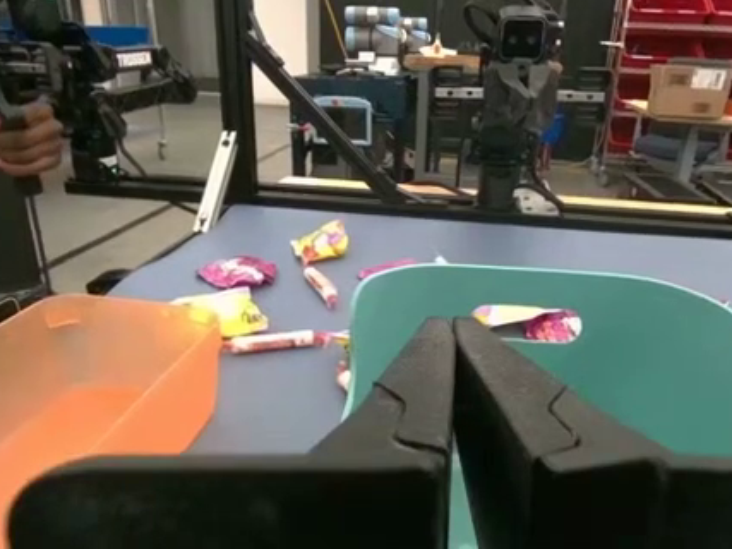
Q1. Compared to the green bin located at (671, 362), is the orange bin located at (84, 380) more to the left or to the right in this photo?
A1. left

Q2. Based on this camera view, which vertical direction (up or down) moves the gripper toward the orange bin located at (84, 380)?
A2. down

